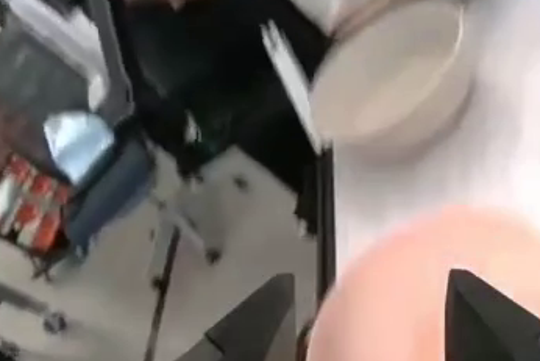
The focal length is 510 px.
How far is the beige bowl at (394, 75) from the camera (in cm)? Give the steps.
Real size ~ 16.9 cm
Opposite edges: (322, 136), (462, 34)
Apparent size = sqrt((462 - 322)**2 + (136 - 34)**2) = 173 px
Distance = focal length * real size / apparent size = 510 * 16.9 / 173 = 49.8 cm
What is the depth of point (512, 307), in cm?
8.3
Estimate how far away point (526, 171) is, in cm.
37.3
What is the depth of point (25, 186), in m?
2.159
